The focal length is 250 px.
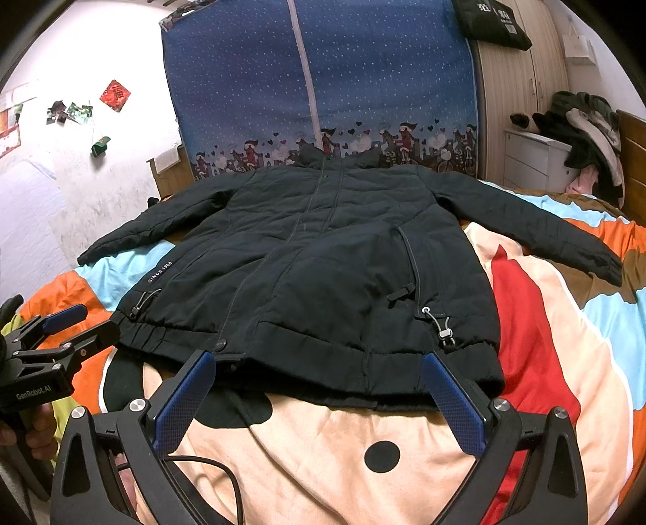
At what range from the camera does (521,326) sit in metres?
0.183

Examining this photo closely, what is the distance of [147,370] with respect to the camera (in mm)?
239

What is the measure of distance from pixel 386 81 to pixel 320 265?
1.029 meters

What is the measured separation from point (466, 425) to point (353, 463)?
10.3 cm

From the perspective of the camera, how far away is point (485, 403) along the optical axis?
63 mm

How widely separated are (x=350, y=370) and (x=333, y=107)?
107.4 cm

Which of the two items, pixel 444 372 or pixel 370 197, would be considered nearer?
pixel 444 372

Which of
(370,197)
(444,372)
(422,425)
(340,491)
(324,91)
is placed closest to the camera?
(444,372)

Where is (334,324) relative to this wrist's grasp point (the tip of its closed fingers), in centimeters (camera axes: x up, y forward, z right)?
(0.2, 7.1, 1.2)

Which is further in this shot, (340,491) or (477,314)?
(477,314)

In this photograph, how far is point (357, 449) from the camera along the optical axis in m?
0.139

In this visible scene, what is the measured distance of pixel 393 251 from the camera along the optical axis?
0.267 meters

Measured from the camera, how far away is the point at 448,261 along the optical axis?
25.5cm

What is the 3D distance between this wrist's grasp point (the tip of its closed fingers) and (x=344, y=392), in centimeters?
6.3

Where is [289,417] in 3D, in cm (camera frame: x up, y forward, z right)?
(-10.1, 16.4, -2.2)

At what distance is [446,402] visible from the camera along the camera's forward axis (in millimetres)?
80

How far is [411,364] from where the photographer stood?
17.1 centimetres

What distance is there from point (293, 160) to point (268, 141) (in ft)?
0.496

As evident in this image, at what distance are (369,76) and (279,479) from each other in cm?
122.2

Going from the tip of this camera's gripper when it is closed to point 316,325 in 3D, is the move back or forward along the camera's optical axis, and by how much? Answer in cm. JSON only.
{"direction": "forward", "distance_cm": 7.0}

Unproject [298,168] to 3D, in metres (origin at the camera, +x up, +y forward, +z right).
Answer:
(0.296, 0.605, -0.053)

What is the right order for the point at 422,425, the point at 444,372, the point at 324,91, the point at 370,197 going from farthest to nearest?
1. the point at 324,91
2. the point at 370,197
3. the point at 422,425
4. the point at 444,372

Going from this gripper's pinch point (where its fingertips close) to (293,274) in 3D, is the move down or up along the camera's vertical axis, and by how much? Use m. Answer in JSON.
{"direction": "up", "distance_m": 0.043}

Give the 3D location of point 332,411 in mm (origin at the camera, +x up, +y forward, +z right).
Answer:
(-96, 165, 11)

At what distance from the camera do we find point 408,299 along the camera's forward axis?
229mm

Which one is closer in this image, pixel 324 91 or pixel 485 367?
pixel 485 367

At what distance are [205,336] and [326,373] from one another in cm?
13.8
